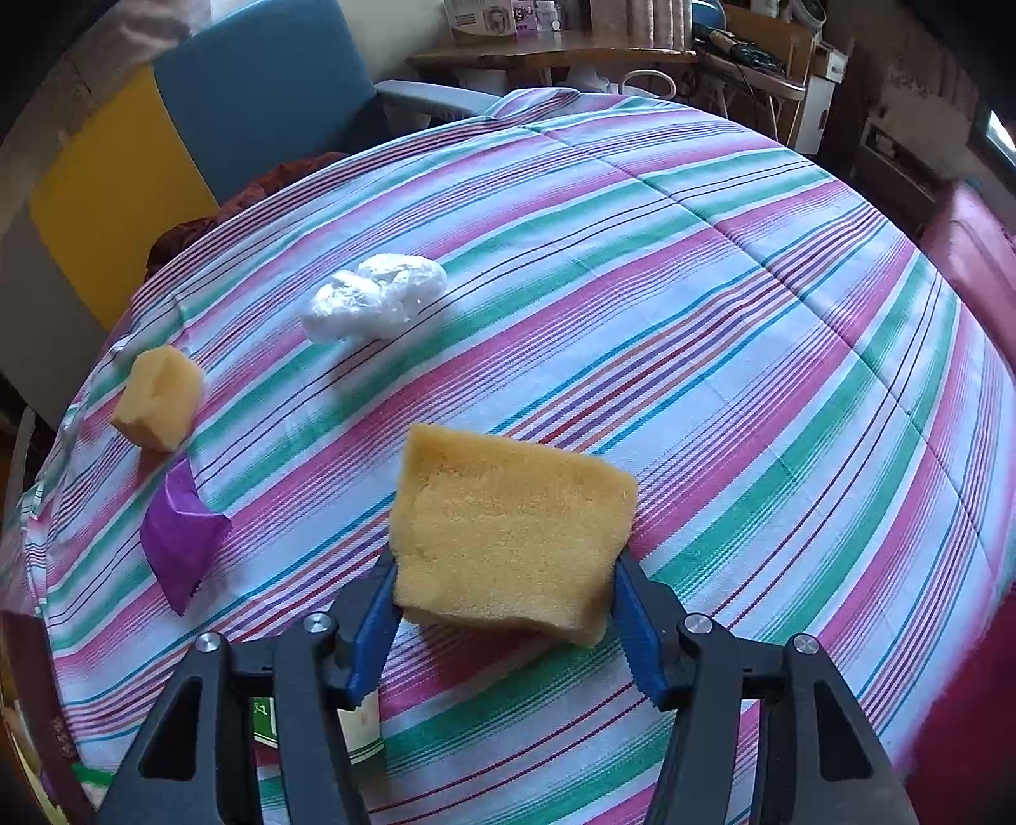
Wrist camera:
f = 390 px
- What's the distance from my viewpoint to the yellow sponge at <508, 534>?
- 103mm
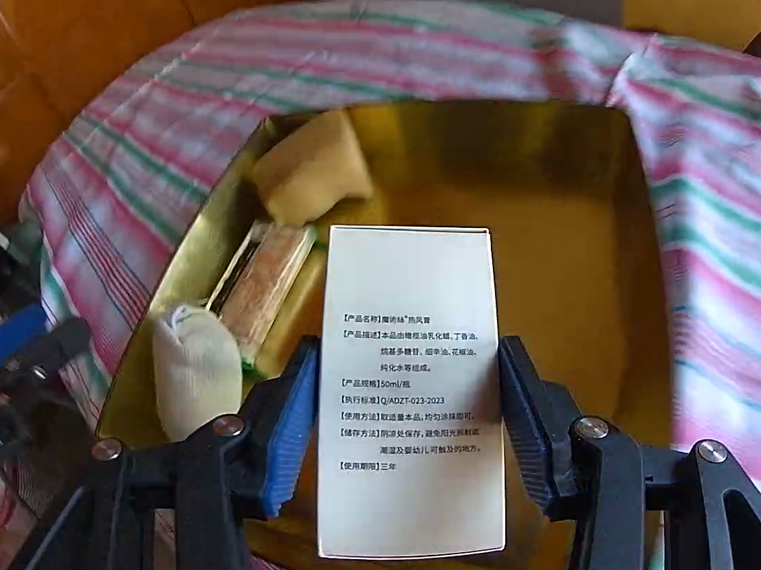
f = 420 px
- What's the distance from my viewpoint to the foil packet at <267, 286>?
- 250mm
